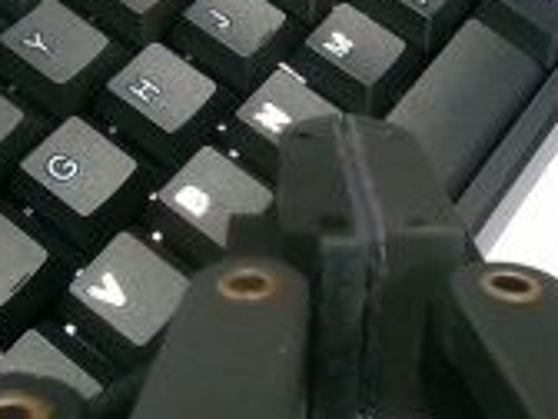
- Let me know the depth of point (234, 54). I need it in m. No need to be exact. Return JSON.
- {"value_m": 0.12}
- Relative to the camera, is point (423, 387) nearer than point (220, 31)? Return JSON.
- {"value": true}
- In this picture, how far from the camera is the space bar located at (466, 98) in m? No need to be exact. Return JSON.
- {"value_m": 0.12}
